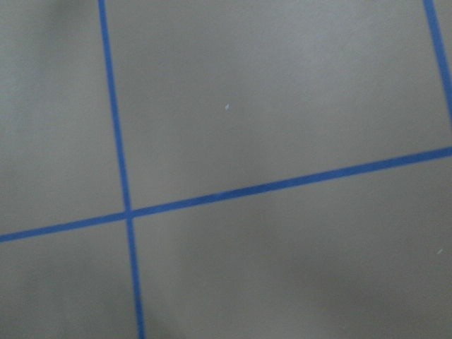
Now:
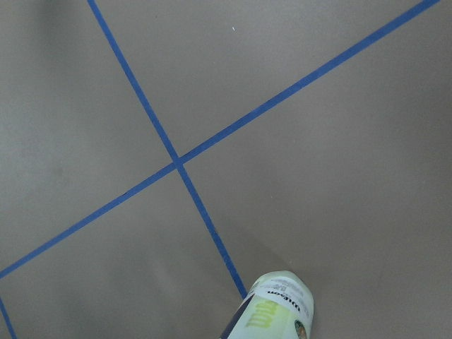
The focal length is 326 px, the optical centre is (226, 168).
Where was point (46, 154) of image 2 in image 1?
[3, 152]
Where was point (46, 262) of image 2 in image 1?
out of view
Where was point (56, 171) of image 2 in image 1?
[6, 172]
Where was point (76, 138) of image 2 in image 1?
[39, 149]
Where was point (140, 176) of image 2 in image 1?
[88, 212]
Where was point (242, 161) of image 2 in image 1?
[190, 238]
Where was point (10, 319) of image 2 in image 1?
out of view
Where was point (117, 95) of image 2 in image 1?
[95, 124]
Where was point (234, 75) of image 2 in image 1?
[212, 153]
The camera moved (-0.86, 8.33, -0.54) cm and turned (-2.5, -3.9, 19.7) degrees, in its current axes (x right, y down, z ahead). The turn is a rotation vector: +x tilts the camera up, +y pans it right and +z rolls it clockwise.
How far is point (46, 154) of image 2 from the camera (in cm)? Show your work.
In image 1: (3, 152)
Lens distortion: small
Corrected for the turn = (3, 152) rotated by (2.5, 3.9, -19.7) degrees = (39, 208)
Shift in y = 208 - 154 = 54 px
Pixels from centre = 208 - 168 = 40 px
Depth = (focal length × move down - pixels from centre × move ahead) / shift = (326 × 8.33 - 40 × (-0.54)) / 54 = (2715.58 - (-21.6)) / 54 = 2737.18 / 54 = 50.7 cm
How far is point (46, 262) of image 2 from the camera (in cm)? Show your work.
In image 1: out of view, so can't triangulate
Depth by eye ≈ 51.0 cm
